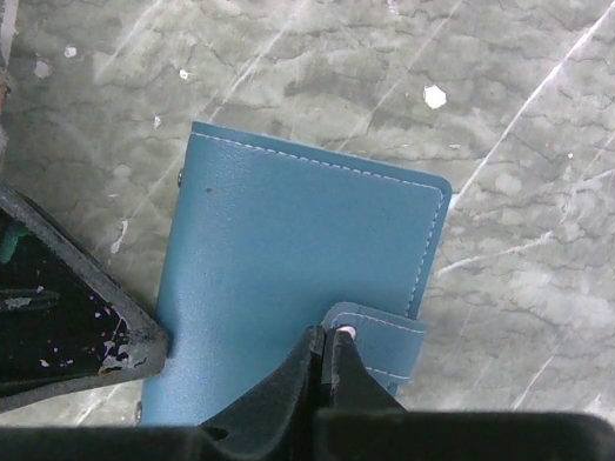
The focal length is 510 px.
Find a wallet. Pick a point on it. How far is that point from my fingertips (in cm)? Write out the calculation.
Where the fingertips would meet: at (328, 344), depth ≈ 14.9 cm
Wallet: at (308, 224), depth ≈ 14.7 cm
Forward = object depth − fingertip depth = 14.7 − 14.9 = -0.2 cm
Right of the fingertips ≈ -0.6 cm
Down from the fingertips ≈ -3.5 cm
Distance = √(forward² + right² + down²) = √((-0.2)² + (-0.6)² + (-3.5)²) = 3.6 cm
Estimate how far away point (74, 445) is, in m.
0.034
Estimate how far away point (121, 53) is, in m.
0.137
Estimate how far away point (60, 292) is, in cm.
11.5
